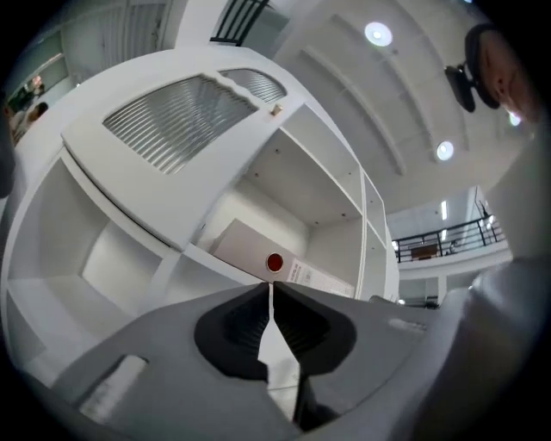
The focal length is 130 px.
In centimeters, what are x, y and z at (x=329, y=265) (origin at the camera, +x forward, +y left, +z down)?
(42.4, -19.1, 16.3)

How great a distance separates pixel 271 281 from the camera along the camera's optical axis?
18.1cm

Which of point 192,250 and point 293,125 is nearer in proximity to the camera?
point 192,250

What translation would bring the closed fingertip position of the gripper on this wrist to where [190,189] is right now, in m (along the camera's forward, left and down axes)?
(0.026, 0.108, -0.090)

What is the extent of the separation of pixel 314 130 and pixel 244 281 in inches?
25.82

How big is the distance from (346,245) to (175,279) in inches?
21.29

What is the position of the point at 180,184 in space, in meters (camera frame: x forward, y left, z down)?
(0.130, 0.111, -0.041)

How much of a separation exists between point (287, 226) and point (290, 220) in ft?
0.094

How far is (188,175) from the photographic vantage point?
0.450 ft

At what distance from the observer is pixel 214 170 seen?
158 millimetres

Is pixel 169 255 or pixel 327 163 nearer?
pixel 169 255

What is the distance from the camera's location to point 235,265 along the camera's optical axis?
163mm

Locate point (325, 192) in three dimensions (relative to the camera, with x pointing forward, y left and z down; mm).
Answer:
(401, -162, -88)

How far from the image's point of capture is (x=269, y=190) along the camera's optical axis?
1.625 ft

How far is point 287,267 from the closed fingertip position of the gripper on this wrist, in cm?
9.2

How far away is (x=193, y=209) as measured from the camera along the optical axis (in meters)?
0.134

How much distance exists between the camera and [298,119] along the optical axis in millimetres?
504

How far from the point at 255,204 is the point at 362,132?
3.410 meters

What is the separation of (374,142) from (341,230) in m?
3.412

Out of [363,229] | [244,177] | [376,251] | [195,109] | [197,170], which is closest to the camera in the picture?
[197,170]

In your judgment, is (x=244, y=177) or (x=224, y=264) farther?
(x=244, y=177)

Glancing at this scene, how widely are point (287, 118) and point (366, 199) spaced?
2.226 ft

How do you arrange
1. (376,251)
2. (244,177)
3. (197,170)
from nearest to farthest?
(197,170) < (244,177) < (376,251)

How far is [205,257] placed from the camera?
0.470ft

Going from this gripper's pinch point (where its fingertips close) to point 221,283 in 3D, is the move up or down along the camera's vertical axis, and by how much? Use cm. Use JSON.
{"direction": "down", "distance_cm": 14.0}

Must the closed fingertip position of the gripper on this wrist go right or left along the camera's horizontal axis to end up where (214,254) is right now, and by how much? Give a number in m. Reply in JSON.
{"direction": "left", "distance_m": 0.084}

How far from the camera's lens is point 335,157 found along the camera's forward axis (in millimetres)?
591
